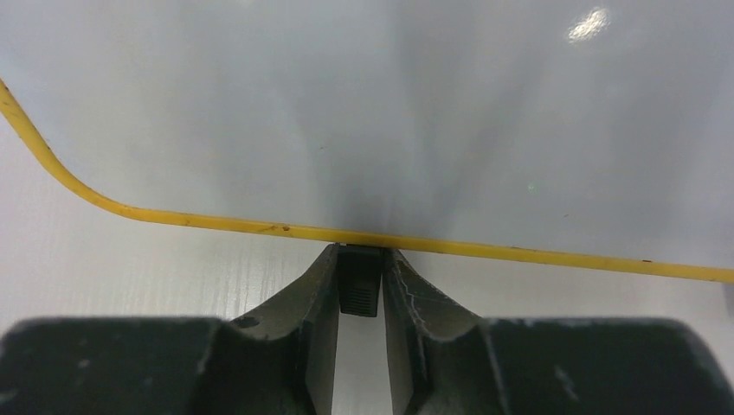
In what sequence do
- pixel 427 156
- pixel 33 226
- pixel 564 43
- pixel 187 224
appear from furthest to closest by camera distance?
pixel 33 226 → pixel 187 224 → pixel 427 156 → pixel 564 43

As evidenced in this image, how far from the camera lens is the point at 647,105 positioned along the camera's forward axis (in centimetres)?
8.7

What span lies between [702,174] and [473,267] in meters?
0.077

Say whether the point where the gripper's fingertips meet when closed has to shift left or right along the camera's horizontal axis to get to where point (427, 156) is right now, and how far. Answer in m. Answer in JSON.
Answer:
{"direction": "right", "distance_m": 0.019}

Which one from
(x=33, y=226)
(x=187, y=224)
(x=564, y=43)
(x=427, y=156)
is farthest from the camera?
(x=33, y=226)

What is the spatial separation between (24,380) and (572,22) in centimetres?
10.0

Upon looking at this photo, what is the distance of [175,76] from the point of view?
0.305 ft

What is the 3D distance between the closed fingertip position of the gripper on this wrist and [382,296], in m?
0.019

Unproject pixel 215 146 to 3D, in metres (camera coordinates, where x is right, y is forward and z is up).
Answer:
(-0.043, 0.107, 0.018)

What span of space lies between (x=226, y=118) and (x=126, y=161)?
0.039 metres

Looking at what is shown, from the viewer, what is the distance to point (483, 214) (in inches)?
4.56

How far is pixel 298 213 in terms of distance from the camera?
0.123m

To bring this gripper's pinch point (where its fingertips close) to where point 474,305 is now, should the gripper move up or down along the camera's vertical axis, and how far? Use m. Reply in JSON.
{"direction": "down", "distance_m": 0.022}

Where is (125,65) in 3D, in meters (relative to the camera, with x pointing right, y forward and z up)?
(-0.059, 0.092, 0.036)

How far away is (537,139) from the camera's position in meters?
0.096

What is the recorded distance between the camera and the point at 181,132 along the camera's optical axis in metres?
0.105

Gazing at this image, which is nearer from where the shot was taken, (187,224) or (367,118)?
(367,118)

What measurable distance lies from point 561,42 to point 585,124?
0.023 metres

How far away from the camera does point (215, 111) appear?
9.9 cm

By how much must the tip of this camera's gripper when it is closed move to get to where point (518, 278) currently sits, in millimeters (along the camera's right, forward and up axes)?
(64, 1, -12)

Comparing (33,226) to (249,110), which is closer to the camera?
(249,110)

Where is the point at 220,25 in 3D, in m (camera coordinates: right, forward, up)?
(-0.033, 0.083, 0.041)

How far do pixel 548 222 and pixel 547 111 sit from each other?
4.0cm

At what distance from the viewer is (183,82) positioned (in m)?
0.094

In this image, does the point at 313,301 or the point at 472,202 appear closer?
the point at 313,301

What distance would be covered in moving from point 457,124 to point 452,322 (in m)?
0.049

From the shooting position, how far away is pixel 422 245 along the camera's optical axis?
12.8 cm
